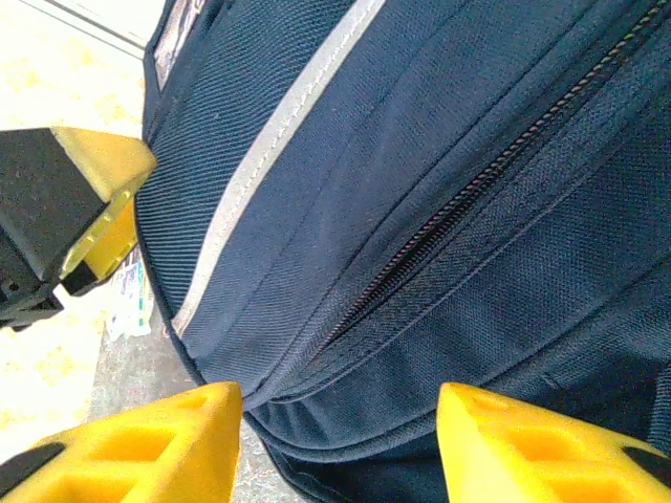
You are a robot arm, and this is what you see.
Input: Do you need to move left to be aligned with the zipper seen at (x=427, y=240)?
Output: no
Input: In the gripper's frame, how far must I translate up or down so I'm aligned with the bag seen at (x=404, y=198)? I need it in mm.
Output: The TCP, moving up or down in the tool frame to center on the bag seen at (x=404, y=198), needs to go 37 millimetres up.
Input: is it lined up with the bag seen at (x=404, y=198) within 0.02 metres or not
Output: no
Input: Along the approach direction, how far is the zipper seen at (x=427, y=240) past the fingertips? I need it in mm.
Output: Along the tool axis, the zipper seen at (x=427, y=240) sits beyond the tool tip by 34 millimetres.
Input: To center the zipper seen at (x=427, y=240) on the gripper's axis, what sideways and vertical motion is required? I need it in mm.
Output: The alignment correction needed for the zipper seen at (x=427, y=240) in gripper coordinates is 24 millimetres to the right and 25 millimetres up.
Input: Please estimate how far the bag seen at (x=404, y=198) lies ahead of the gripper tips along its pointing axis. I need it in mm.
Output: Measured along the approach axis, the fingertips are short of the bag seen at (x=404, y=198) by 34 millimetres.
